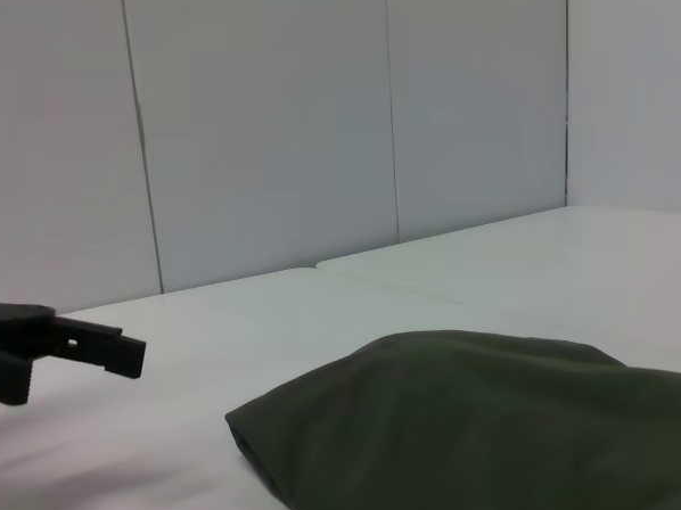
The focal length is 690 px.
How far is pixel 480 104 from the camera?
1.13 metres

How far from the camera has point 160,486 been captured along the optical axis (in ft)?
1.26

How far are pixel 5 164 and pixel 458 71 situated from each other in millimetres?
675

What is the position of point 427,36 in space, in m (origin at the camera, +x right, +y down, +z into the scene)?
(0.132, -0.331, 1.049)

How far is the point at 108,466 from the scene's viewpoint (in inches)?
16.42

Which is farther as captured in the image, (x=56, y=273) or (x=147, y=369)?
(x=56, y=273)

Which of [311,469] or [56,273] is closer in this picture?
[311,469]

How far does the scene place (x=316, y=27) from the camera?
938 mm

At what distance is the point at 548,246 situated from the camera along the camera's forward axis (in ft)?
3.15

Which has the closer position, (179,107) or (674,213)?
(179,107)

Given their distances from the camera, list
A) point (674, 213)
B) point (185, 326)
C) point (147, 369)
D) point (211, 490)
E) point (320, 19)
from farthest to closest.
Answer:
point (674, 213), point (320, 19), point (185, 326), point (147, 369), point (211, 490)

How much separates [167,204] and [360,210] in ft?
0.98

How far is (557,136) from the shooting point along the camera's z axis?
1.25 metres

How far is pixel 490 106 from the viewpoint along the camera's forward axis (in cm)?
114.6

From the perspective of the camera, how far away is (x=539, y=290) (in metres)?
0.73

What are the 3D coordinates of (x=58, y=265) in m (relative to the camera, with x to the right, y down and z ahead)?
(-0.320, 0.012, 0.789)

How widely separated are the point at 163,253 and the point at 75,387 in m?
0.32

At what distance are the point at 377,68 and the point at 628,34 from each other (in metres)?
0.43

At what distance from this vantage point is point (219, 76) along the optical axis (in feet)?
2.85

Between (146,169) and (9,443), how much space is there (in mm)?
436

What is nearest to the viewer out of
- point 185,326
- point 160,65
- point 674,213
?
point 185,326

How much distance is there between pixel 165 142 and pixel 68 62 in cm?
13.7

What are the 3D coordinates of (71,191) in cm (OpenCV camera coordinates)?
(-30.5, -7.2, 78.8)
